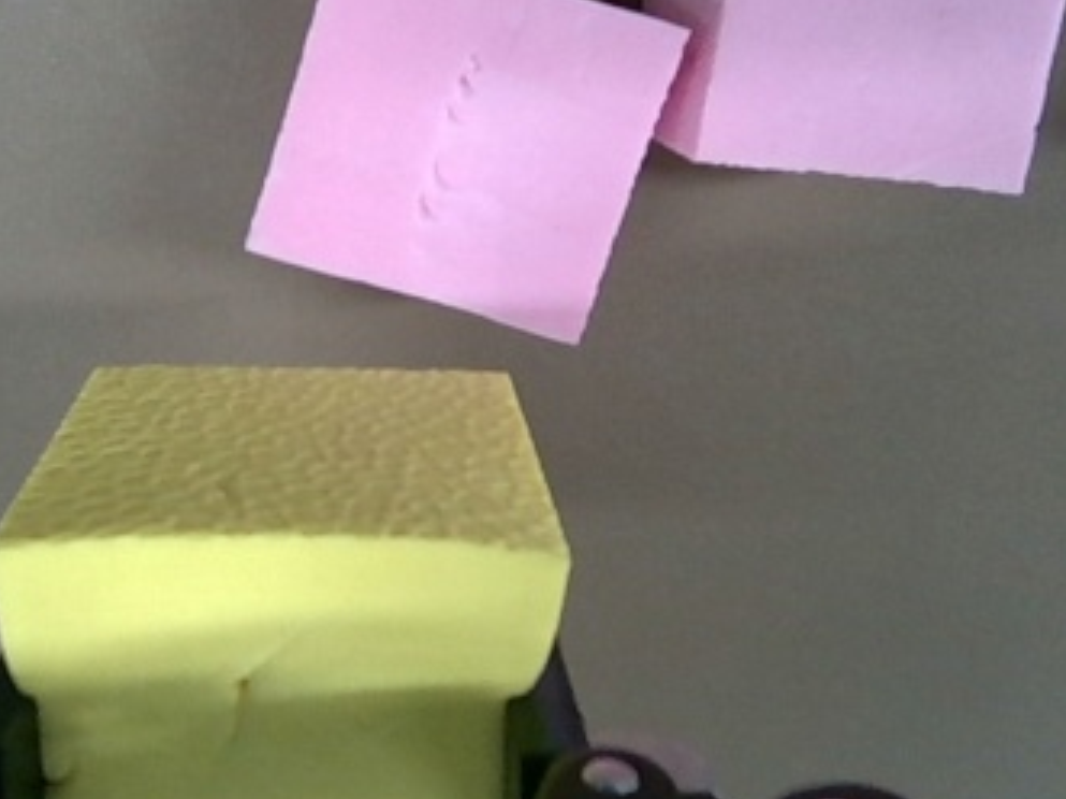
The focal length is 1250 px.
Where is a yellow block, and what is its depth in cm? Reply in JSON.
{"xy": [278, 581], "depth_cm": 13.0}
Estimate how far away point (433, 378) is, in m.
0.184
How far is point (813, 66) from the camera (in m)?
0.216
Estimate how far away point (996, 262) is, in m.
0.287
